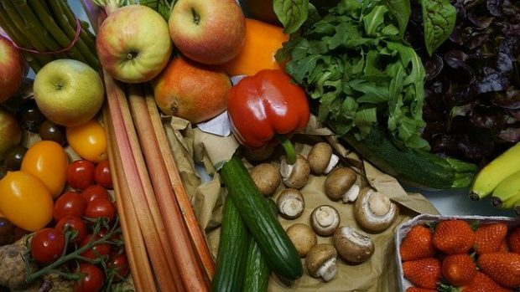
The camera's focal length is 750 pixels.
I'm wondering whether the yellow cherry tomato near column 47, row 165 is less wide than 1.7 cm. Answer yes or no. no
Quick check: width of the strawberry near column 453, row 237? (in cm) 3.3 cm
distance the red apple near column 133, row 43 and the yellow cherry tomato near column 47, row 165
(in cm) 15.9 cm
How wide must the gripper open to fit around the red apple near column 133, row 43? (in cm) 7.4 cm
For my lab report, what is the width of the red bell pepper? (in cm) 8.0 cm
